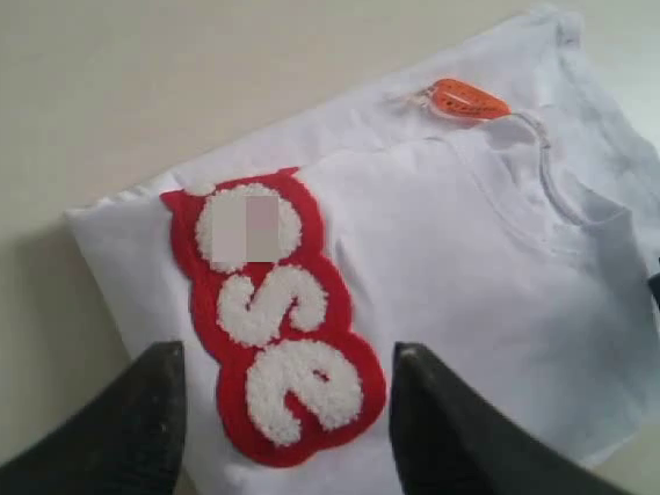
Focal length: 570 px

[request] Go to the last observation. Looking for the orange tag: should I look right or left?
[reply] Right.
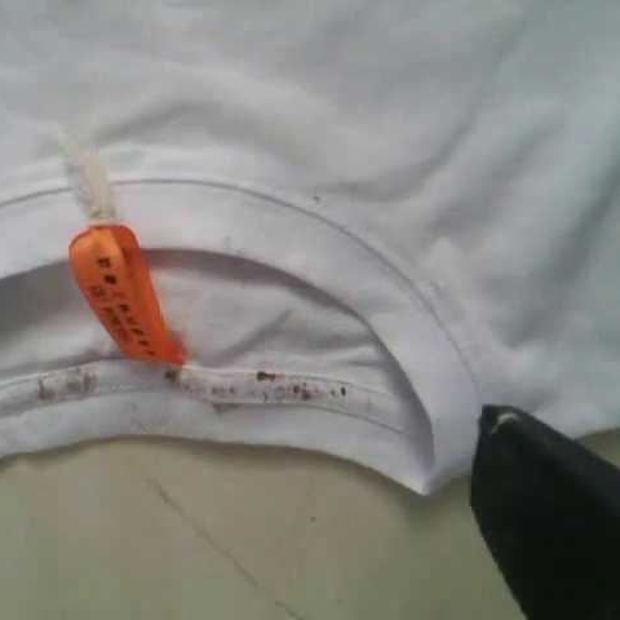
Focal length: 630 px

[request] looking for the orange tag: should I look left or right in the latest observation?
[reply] Left.
